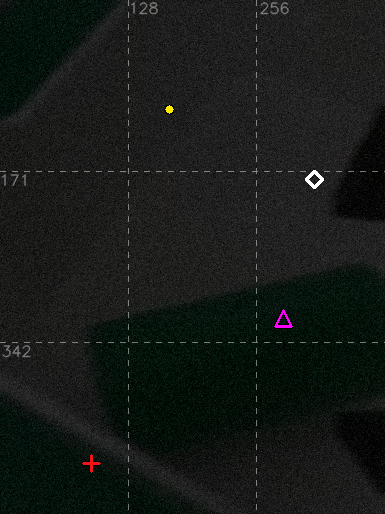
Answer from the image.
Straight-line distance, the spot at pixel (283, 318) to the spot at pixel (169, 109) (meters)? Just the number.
0.076

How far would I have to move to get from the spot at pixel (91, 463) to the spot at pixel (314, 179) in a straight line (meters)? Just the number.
0.106

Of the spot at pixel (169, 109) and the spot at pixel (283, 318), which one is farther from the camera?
spot at pixel (169, 109)

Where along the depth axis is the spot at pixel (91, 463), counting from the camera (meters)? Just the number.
0.145

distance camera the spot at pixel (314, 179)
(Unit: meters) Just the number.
0.194

